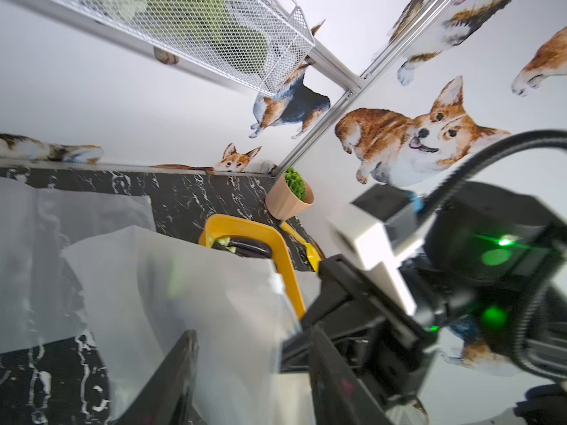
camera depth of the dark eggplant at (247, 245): 60.7 cm
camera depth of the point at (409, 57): 70.9 cm
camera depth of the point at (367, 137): 79.2 cm
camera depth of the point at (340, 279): 20.5 cm
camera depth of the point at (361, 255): 14.3 cm
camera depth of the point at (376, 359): 18.9 cm
